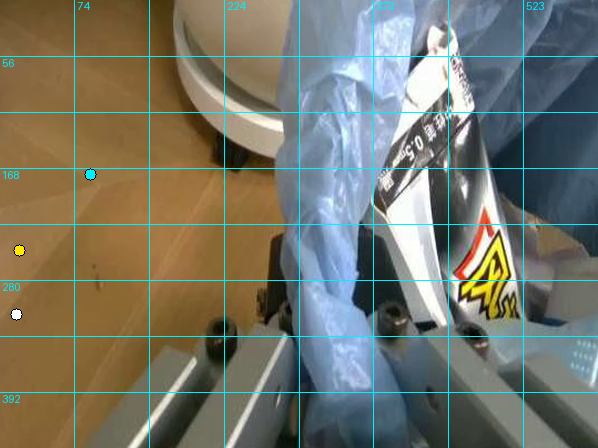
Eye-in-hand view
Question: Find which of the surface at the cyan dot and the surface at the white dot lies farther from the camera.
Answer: The surface at the cyan dot

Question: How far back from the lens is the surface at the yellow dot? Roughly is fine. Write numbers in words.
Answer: Twenty inches

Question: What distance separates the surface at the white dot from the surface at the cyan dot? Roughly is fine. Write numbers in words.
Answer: Seven inches

